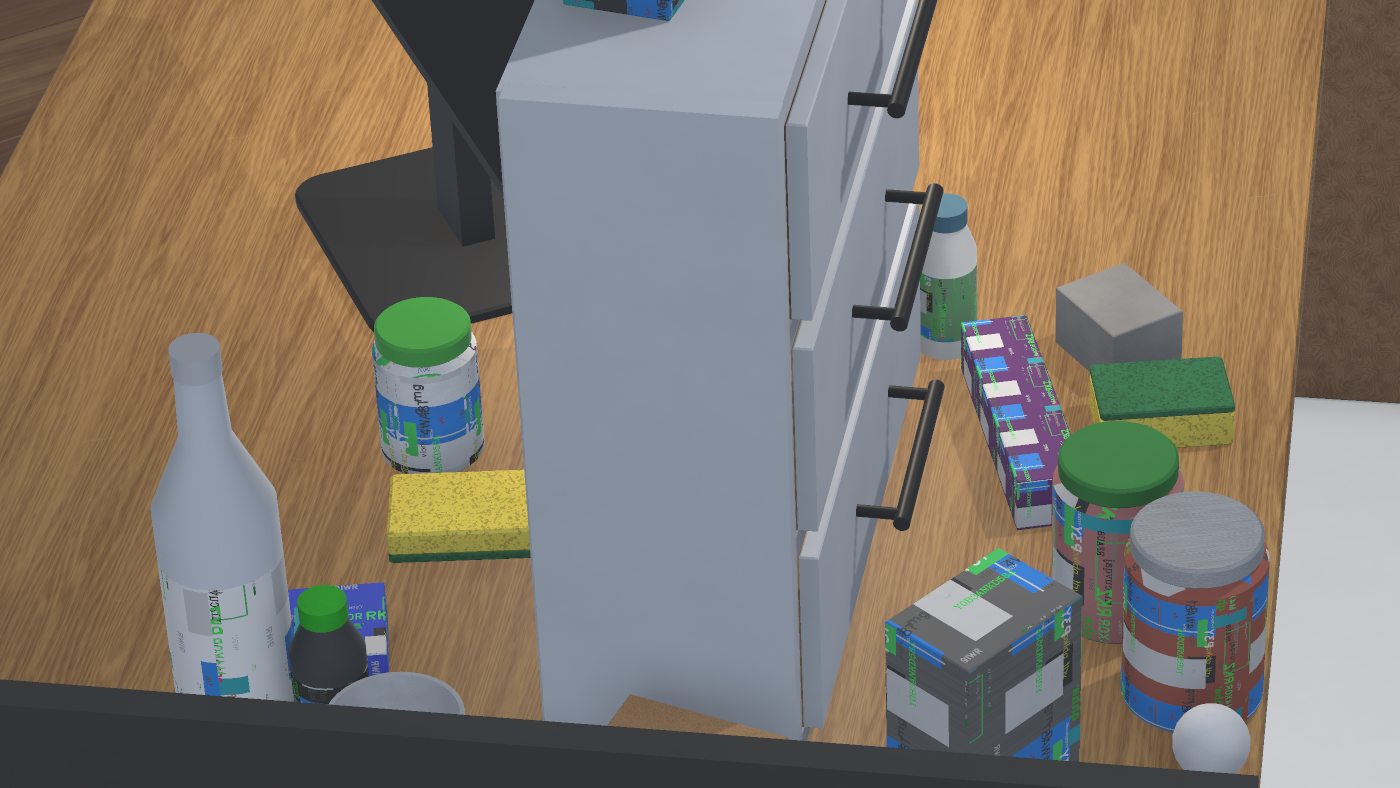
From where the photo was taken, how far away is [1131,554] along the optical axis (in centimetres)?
269.4

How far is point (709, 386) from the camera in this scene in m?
2.553

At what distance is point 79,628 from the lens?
285.9cm

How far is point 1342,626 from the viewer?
3.924 metres

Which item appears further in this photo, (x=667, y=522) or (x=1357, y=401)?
(x=1357, y=401)

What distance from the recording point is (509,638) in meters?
2.834

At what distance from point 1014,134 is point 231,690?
0.883 metres

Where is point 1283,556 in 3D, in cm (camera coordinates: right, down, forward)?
(52.9, 14.7, 400.8)

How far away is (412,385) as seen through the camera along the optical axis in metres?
2.924

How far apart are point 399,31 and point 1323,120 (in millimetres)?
1160

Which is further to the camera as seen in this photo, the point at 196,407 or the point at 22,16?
the point at 22,16

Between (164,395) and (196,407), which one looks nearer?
(196,407)

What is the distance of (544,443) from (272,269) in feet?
2.088

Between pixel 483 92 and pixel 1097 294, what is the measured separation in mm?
445

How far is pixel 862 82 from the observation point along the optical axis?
266.1cm

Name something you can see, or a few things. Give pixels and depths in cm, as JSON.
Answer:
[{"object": "box", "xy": [1015, 412], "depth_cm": 294.5}, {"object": "bottle", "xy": [219, 545], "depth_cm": 262.4}]

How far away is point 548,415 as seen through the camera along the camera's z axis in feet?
8.489

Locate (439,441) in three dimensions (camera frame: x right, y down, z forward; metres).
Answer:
(-0.174, 0.032, 2.951)
